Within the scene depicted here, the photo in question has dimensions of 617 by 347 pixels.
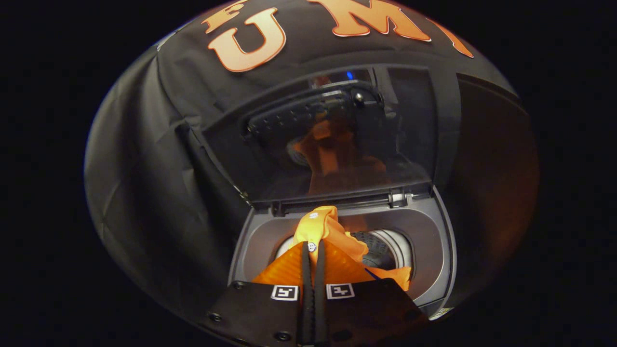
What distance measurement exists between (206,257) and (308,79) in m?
0.742

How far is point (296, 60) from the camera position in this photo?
35.5 cm

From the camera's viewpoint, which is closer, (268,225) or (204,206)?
(268,225)

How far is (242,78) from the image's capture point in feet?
1.311

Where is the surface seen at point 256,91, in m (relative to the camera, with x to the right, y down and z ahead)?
(-0.199, -0.339, 0.440)

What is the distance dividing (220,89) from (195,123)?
7.19 inches

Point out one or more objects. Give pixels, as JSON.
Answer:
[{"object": "top-loading washing machine", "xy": [436, 241]}, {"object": "orange garment", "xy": [326, 231]}, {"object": "lid", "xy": [338, 140]}, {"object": "round drum", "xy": [385, 248]}]

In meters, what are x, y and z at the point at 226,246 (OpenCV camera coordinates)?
(-0.403, 0.377, 0.566)

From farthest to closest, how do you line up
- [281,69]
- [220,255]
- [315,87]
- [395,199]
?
1. [220,255]
2. [281,69]
3. [395,199]
4. [315,87]

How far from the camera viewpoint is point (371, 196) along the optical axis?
255 mm

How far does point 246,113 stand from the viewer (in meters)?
0.176

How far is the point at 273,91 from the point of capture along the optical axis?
15.4cm

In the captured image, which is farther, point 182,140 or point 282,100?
point 182,140

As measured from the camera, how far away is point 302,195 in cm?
27.3

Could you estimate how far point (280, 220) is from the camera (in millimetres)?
273

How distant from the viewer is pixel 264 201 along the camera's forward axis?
0.948ft

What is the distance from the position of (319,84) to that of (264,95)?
0.067 meters

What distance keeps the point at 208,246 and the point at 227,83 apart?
75.2 cm
